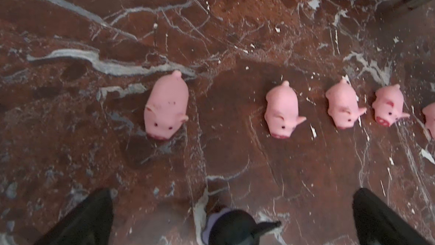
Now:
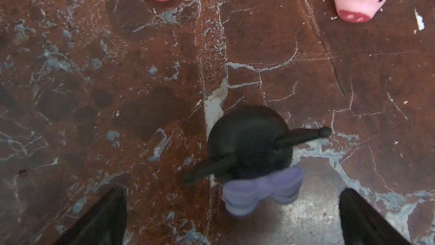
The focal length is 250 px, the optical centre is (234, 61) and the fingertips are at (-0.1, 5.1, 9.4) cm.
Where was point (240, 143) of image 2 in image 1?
[232, 238]
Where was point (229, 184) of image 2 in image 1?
out of view
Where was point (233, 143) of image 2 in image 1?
[228, 239]
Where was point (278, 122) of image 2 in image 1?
[250, 218]
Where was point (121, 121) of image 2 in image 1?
[133, 236]
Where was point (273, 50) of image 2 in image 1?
[235, 163]
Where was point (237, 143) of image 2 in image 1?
[230, 239]
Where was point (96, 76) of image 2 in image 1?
[113, 203]
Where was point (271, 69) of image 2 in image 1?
[234, 176]
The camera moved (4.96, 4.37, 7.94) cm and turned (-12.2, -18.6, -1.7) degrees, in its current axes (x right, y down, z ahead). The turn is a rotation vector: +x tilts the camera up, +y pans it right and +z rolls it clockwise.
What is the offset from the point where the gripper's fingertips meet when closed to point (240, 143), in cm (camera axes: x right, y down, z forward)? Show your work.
Same point in image 1: (232, 238)
Lens distortion: small
With the camera's turn undone = (232, 238) rotated by (12.2, 18.6, 1.7) degrees = (307, 174)
Disparity in x = 307 - 240 = 67 px
Pixels from centre = 307 - 234 = 73 px
Depth = (focal length · move right - pixels from centre · move ahead) / disparity = (250 · 4.96 - 73 · 7.94) / 67 = (1240 - 579.62) / 67 = 660.38 / 67 = 9.9 cm
Right of the camera ≈ 0.2 cm
Down from the camera ≈ 3.0 cm
From the fingertips = (right, down, depth) - fingertips = (0.2, 3.0, 9.9) - (-0.1, 5.1, 9.4) = (0.3, -2.1, 0.5) cm
If I closed now, would that point be between the fingertips? maybe
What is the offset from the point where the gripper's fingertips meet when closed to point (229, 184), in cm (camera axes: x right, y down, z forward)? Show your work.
Same point in image 1: out of view, so can't triangulate
Depth ≈ 8.8 cm
Right of the camera ≈ -0.2 cm
Down from the camera ≈ 4.0 cm
From the fingertips = (right, down, depth) - fingertips = (-0.2, 4.0, 8.8) - (-0.1, 5.1, 9.4) = (-0.1, -1.1, -0.6) cm
If I closed now, would that point be between the fingertips? maybe
